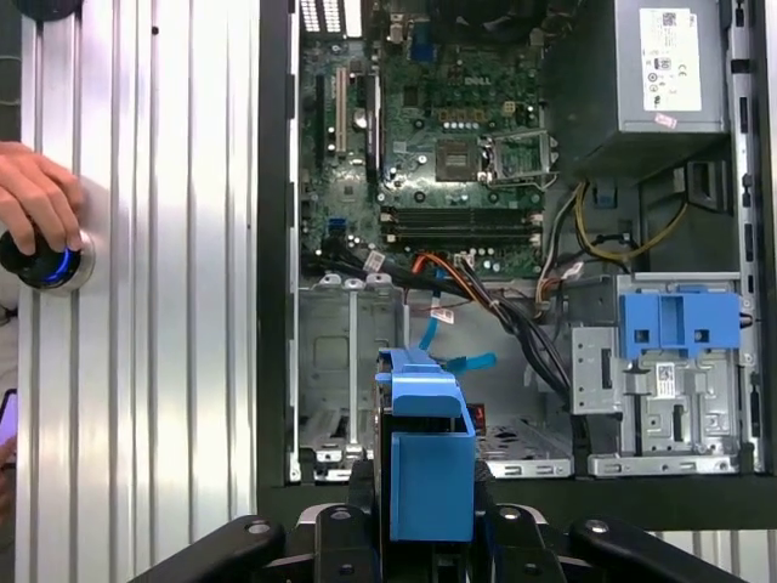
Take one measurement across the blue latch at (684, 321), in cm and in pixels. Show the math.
Real size: about 8.4 cm
Endpoints: (621, 323), (740, 321)
Apparent size = sqrt((740 - 621)^2 + (323 - 321)^2) = 119 px
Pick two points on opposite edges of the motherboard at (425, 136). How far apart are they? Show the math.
Real size: about 19.9 cm
Endpoints: (421, 250), (430, 31)
Apparent size = sqrt((430 - 421)^2 + (250 - 31)^2) = 219 px
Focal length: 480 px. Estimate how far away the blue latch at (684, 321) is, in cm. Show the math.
Distance = focal length * real size / apparent size = 480 * 8.4 / 119 = 33.9 cm
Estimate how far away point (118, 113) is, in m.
0.502
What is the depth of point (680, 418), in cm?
33.6
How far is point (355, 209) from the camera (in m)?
0.482
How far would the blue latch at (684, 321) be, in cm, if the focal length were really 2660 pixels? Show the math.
Distance = focal length * real size / apparent size = 2660 * 8.4 / 119 = 187.8 cm
